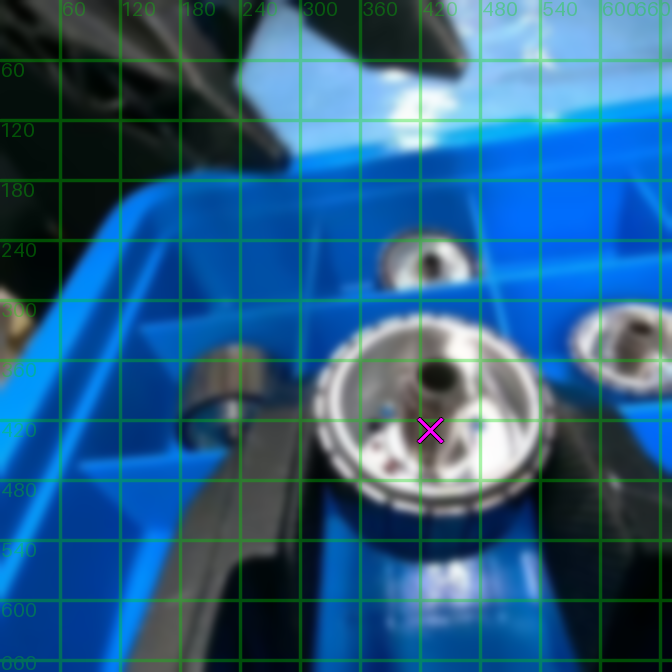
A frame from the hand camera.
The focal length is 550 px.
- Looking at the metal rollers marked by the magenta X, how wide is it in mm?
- 32 millimetres
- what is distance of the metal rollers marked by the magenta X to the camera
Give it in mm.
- 76 millimetres
